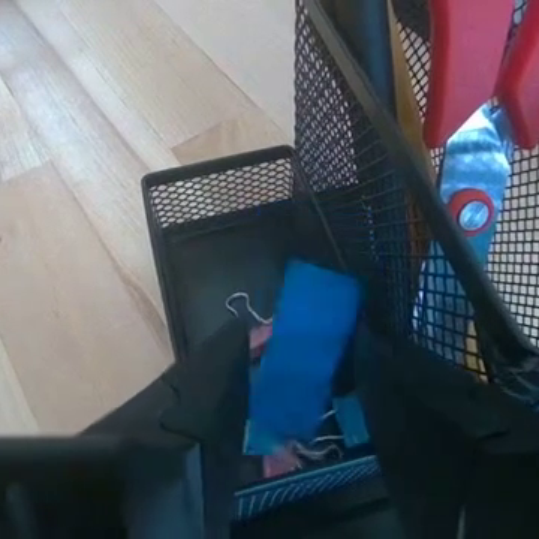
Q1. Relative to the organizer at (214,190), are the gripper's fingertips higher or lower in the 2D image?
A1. In the 2D image, the gripper's fingertips appear lower than the organizer at (214,190).

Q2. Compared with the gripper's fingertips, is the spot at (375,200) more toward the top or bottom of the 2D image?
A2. The spot at (375,200) is closer to the top edge than the gripper's fingertips.

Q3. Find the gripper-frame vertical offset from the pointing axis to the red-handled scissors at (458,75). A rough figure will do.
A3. 6 centimeters up relative to the gripper axis.

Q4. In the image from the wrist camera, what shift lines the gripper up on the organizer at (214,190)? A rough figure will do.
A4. 3 centimeters to the left and 2 centimeters up should do it.

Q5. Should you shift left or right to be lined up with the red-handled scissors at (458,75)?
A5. Easy: right.

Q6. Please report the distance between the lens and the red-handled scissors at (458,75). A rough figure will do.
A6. 10 centimeters or so.

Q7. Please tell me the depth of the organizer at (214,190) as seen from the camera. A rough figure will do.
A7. Around 18 centimeters.

